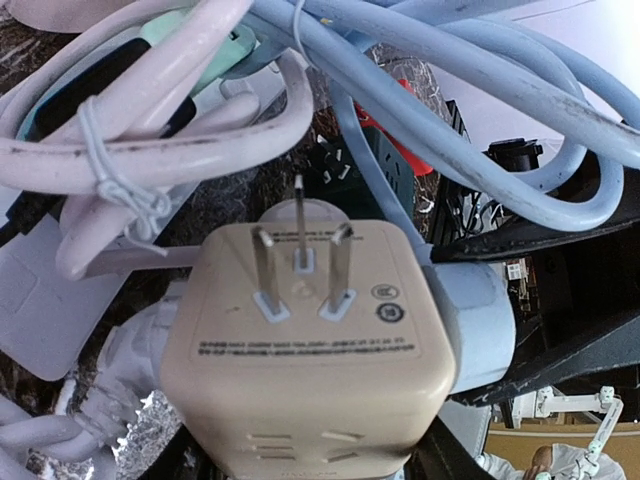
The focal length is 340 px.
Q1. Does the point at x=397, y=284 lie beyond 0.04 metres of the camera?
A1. Yes.

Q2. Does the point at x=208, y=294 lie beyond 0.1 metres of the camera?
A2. No.

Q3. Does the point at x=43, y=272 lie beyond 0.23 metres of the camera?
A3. No.

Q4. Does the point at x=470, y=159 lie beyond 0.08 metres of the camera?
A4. No.

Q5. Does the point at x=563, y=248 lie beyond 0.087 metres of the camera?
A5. Yes.

